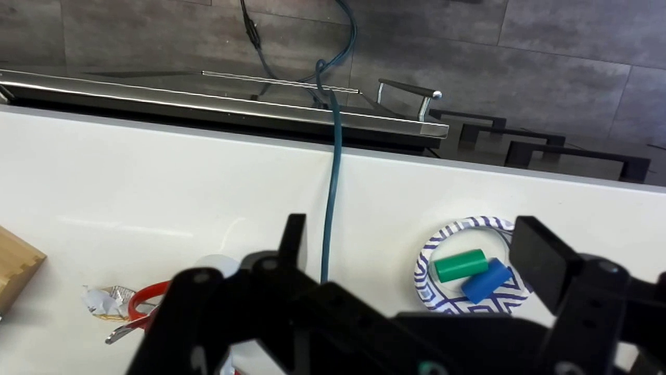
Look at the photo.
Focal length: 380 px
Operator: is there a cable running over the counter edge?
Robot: Yes, a dark blue-green one
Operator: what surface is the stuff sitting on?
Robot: A glossy white countertop
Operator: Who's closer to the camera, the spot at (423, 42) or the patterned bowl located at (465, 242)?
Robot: the patterned bowl located at (465, 242)
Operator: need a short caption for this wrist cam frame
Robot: Gripper above a plate with two blocks
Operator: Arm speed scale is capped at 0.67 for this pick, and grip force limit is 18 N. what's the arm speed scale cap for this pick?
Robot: The arm speed scale is capped at 0.67.
